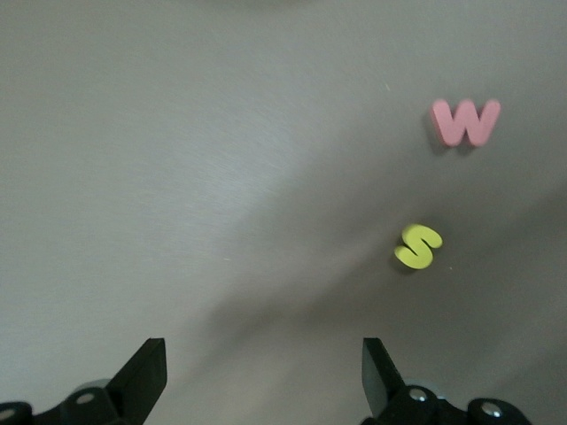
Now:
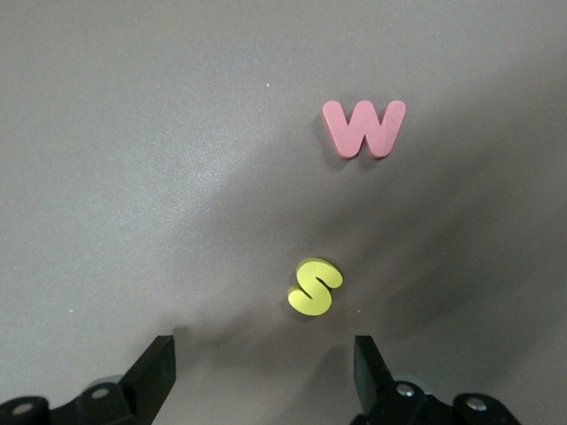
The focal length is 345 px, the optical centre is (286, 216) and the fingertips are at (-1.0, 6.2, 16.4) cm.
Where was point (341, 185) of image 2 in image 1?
[443, 167]
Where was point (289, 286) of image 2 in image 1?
[395, 245]
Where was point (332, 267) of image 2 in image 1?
[434, 231]
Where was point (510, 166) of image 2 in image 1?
out of view
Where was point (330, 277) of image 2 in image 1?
[432, 239]
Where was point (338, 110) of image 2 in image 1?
[446, 107]
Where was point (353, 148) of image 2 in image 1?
[456, 138]
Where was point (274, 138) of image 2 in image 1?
[387, 129]
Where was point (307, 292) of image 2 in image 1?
[413, 250]
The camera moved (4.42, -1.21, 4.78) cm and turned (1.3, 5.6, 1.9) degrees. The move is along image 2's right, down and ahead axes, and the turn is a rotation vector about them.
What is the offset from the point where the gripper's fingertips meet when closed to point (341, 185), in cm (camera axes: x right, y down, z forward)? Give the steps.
Match in image 1: (443, 167)
Lens distortion: small
With the camera's turn undone = (443, 167) rotated by (-1.3, -5.6, -1.9) degrees = (402, 172)
Disparity in x = 402 - 341 = 61 px
Pixels from centre = 402 - 286 = 116 px
Depth = (focal length * move right - pixels from centre * move ahead) / disparity = (345 * 4.42 - 116 * 4.78) / 61 = (1524.9 - 554.48) / 61 = 970.42 / 61 = 15.9 cm
Right of the camera = (x - centre x) * depth / focal length = (341 - 286) * 15.9 / 345 = 2.5 cm
Down from the camera = (y - centre y) * depth / focal length = (185 - 216) * 15.9 / 345 = -1.4 cm
From the fingertips = (right, down, depth) - fingertips = (2.5, -1.4, 15.9) - (-1.0, 6.2, 16.4) = (3.5, -7.6, -0.5) cm
Between the fingers? no
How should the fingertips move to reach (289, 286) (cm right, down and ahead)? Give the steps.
Match in image 1: (395, 245)
Lens distortion: small
With the camera's turn undone = (395, 245) rotated by (-1.3, -5.6, -1.9) degrees = (360, 249)
Disparity in x = 360 - 289 = 71 px
Pixels from centre = 360 - 286 = 74 px
Depth = (focal length * move right - pixels from centre * move ahead) / disparity = (345 * 4.42 - 74 * 4.78) / 71 = (1524.9 - 353.72) / 71 = 1171.18 / 71 = 16.5 cm
Right of the camera = (x - centre x) * depth / focal length = (289 - 286) * 16.5 / 345 = 0.1 cm
Down from the camera = (y - centre y) * depth / focal length = (286 - 216) * 16.5 / 345 = 3.3 cm
From the fingertips = (right, down, depth) - fingertips = (0.1, 3.3, 16.5) - (-1.0, 6.2, 16.4) = (1.1, -2.9, 0.1) cm
Between the fingers? no
